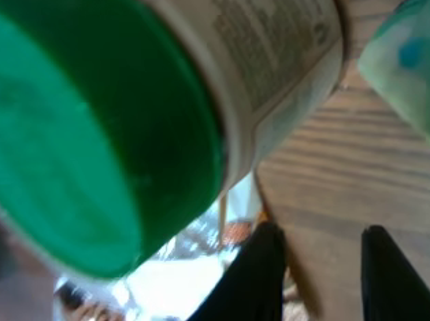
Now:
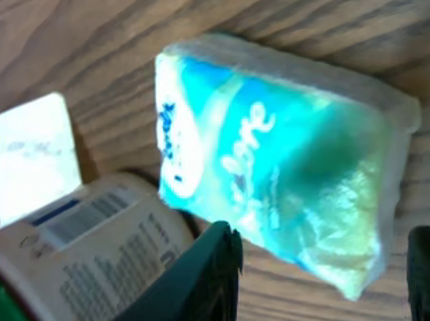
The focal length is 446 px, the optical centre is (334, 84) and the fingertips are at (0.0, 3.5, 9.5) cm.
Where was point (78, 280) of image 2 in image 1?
[233, 20]
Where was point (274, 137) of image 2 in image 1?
out of view
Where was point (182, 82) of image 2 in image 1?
out of view
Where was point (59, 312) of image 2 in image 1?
[216, 51]
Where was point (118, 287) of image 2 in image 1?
[277, 45]
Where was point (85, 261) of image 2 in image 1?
out of view
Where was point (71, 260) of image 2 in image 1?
out of view
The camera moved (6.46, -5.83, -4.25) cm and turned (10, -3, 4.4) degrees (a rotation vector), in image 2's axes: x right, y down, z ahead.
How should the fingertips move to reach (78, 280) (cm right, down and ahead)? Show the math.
In image 1: (233, 20)
Lens distortion: small
With the camera's turn undone = (233, 20) rotated by (-10, 3, -4.4) degrees = (256, 105)
Parallax in x = 256 - 78 = 178 px
Pixels from centre = 256 - 334 = -78 px
Depth = (focal length * move right - pixels from centre * move ahead) / parallax = (446 * 6.46 - (-78) * (-4.25)) / 178 = (2881.16 - 331.5) / 178 = 2549.66 / 178 = 14.3 cm
Right of the camera = (x - centre x) * depth / focal length = (78 - 334) * 14.3 / 446 = -8.2 cm
Down from the camera = (y - centre y) * depth / focal length = (280 - 84) * 14.3 / 446 = 6.3 cm
From the fingertips = (right, down, depth) - fingertips = (-8.2, 6.3, 14.3) - (0.0, 3.5, 9.5) = (-8.2, 2.8, 4.8) cm
Would closing now pinch that exact spot? no
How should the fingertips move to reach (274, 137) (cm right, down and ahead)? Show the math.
In image 1: out of view, so can't triangulate
Estimated depth ≈ 10.6 cm
Right of the camera = (x - centre x) * depth / focal length = (274 - 334) * 10.6 / 446 = -1.4 cm
Down from the camera = (y - centre y) * depth / focal length = (137 - 84) * 10.6 / 446 = 1.3 cm
From the fingertips = (right, down, depth) - fingertips = (-1.4, 1.3, 10.6) - (0.0, 3.5, 9.5) = (-1.4, -2.2, 1.1) cm
Would closing now pinch that exact spot? no
